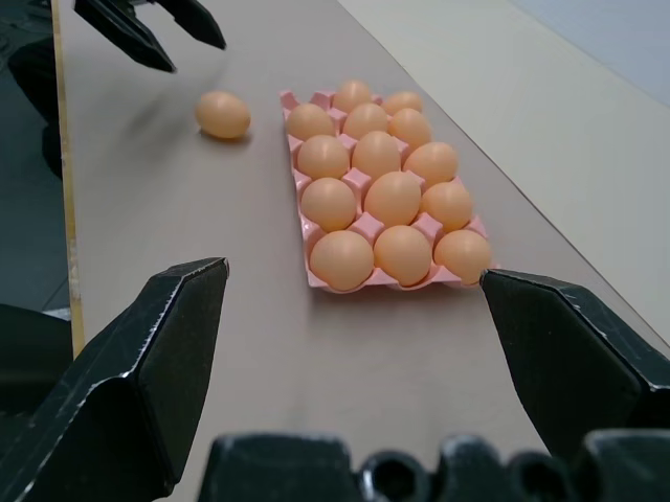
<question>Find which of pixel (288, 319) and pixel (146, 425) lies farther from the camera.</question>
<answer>pixel (288, 319)</answer>
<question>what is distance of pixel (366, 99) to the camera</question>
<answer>38.9 cm</answer>
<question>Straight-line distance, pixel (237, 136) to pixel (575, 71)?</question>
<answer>55.5 cm</answer>
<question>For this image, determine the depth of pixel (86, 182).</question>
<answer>31.4 cm</answer>
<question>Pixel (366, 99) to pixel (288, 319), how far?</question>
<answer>23.1 cm</answer>
